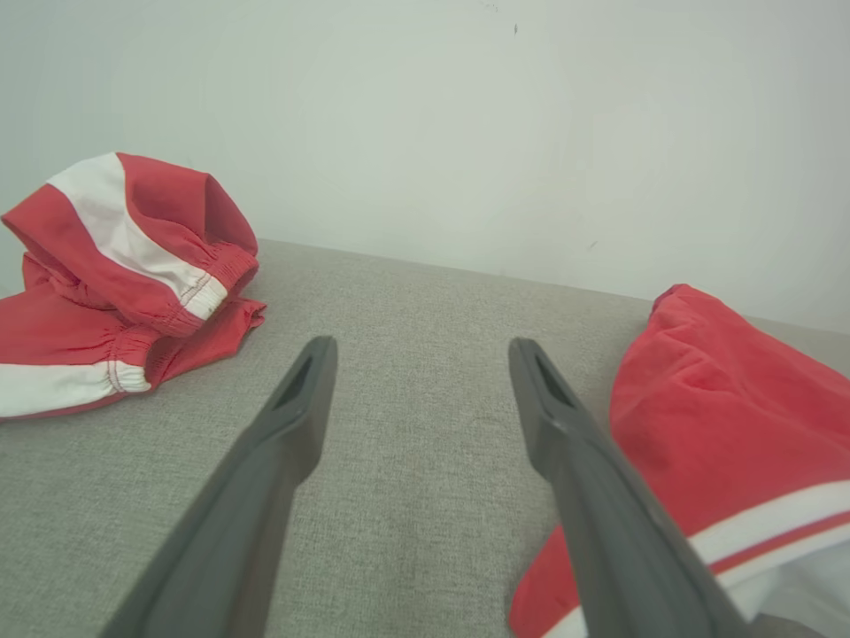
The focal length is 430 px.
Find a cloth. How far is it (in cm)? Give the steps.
Pixel: (128, 313)
Edges: (34, 193), (100, 405)
Size in the image = √((100 − 34)² + (405 − 193)²) = 222 px
Real size ≈ 11.2 cm
Depth = focal length × real size ÷ size in the image = 430 × 11.2 ÷ 222 = 21.7 cm
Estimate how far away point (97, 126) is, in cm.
57.0
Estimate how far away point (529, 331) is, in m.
0.351
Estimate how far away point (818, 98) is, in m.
0.525
